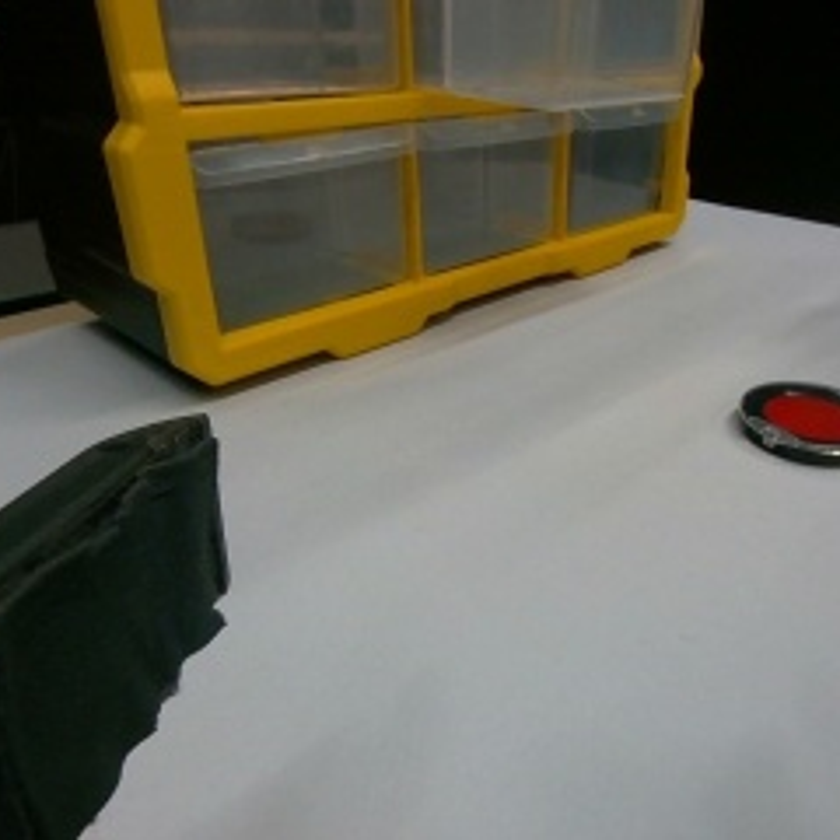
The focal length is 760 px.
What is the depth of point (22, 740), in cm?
6.0
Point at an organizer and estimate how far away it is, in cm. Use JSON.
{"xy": [327, 166], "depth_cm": 34.0}
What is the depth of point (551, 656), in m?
0.209
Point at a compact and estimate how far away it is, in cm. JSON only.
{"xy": [820, 428], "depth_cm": 31.3}
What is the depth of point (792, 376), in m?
0.375
